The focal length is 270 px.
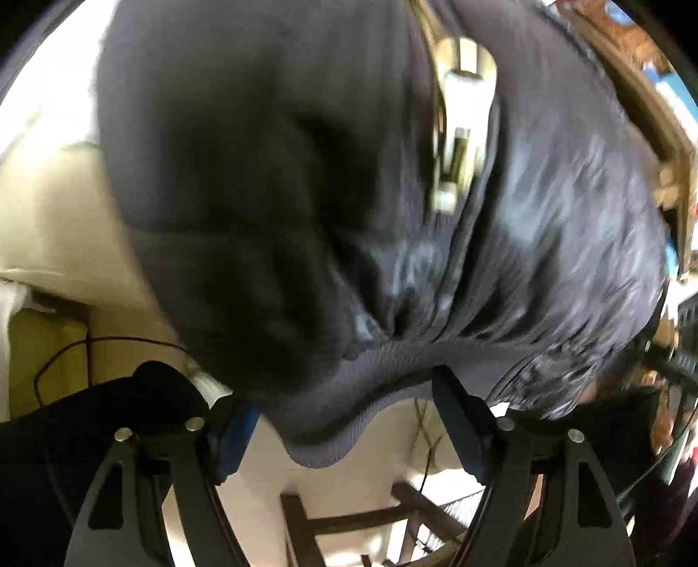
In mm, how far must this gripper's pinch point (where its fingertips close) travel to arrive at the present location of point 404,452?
561

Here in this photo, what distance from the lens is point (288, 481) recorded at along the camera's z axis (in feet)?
1.514

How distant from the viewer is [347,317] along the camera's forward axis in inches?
3.03

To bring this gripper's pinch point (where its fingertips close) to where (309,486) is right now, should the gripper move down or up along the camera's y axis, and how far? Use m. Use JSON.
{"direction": "down", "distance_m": 0.371}

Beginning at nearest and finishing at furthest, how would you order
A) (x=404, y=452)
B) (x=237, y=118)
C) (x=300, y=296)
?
(x=237, y=118) → (x=300, y=296) → (x=404, y=452)

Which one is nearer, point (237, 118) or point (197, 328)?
point (237, 118)

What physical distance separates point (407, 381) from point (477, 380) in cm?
4.0

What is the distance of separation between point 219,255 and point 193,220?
0.038ft

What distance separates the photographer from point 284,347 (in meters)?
0.078

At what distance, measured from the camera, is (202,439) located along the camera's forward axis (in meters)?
0.065

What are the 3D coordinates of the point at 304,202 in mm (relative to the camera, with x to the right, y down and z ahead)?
(-10, -23, 60)

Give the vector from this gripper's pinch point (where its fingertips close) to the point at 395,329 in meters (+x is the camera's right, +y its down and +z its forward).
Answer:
(0.016, -0.025, -0.045)

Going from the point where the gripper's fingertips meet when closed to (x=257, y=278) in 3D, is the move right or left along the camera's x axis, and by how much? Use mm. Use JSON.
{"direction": "left", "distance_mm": 23}

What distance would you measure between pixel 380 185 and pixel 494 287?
1.99 inches

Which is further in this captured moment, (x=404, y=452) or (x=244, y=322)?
(x=404, y=452)

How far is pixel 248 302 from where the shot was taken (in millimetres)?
70

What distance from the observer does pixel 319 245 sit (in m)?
0.066

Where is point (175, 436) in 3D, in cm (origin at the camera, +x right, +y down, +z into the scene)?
(-5.2, 4.1, 6.1)

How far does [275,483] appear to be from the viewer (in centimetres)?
45.2

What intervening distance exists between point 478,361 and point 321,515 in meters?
0.611

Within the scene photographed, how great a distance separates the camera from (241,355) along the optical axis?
78 mm

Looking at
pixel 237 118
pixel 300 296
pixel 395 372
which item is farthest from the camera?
pixel 395 372

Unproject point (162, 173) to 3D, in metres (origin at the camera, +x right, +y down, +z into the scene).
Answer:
(-0.047, -0.032, 0.050)

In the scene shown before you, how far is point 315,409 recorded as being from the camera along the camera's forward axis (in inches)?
3.81

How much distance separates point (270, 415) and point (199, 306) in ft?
0.170

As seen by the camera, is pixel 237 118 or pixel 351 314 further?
pixel 351 314

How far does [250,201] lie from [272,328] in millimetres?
36
